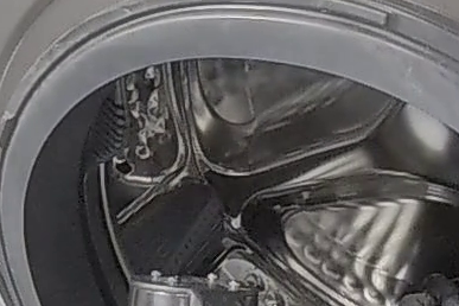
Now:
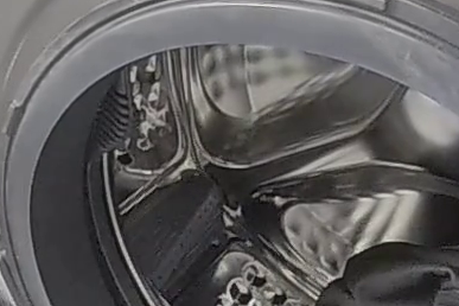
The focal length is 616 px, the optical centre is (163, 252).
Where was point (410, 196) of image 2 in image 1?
[413, 205]
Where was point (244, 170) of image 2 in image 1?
[245, 178]
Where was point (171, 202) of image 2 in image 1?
[170, 210]
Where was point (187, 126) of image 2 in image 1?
[187, 133]
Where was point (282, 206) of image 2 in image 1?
[284, 214]
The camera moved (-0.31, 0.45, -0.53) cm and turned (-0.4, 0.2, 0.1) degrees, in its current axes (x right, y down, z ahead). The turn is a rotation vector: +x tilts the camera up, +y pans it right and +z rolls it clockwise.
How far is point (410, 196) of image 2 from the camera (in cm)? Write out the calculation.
In image 1: (413, 205)
Lens distortion: too large to triangulate
Depth by eye ≈ 49.0 cm
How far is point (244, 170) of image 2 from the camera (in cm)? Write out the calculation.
In image 1: (245, 178)
Lens distortion: small
With the camera's turn undone = (245, 178) rotated by (0.4, -0.2, -0.1) degrees = (243, 174)
Parallax in y = 174 − 170 = 4 px, too small to triangulate
Depth by eye ≈ 58.6 cm
